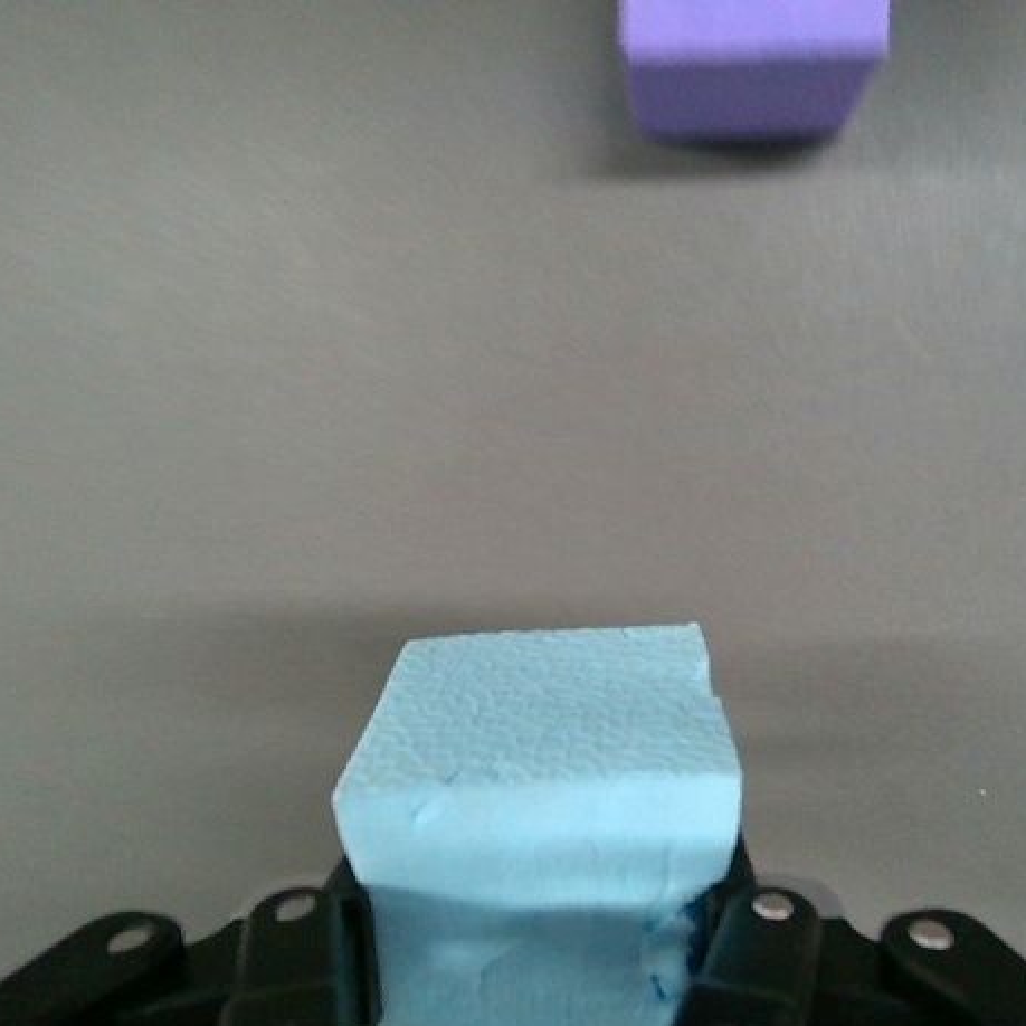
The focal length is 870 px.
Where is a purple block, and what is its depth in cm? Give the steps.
Location: (749, 63)
Opposite edges: (624, 71), (872, 71)
Size in the image = 872 - 624 = 248 px
Real size ≈ 6.2 cm
Depth = focal length * real size / size in the image = 870 * 6.2 / 248 = 21.8 cm
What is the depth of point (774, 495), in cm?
27.2
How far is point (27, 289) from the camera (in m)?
0.288
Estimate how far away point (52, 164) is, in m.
0.282
